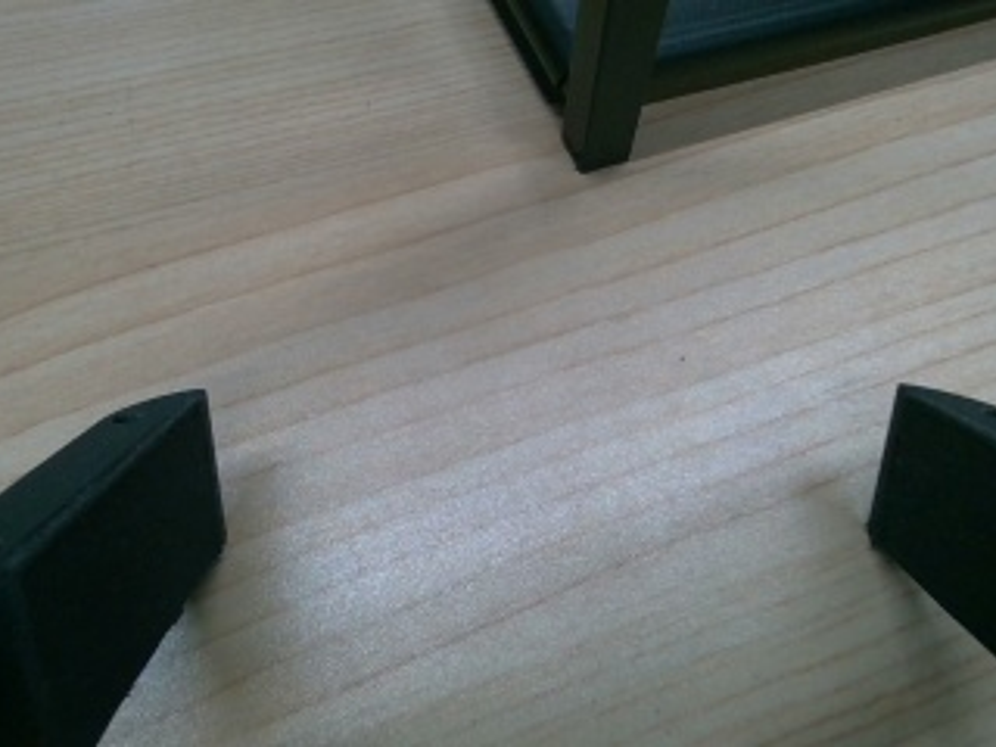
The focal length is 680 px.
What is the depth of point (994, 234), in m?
0.102
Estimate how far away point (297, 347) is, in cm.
9.2
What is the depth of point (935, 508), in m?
0.066
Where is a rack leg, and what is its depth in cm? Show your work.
Position in the image: (611, 85)
Edge pixels: (569, 78), (646, 90)
Apparent span = √((646 - 569)² + (90 - 78)²) = 78 px
Actual span ≈ 1.1 cm
Distance = focal length · actual span / apparent span = 680 · 1.1 / 78 = 9.6 cm
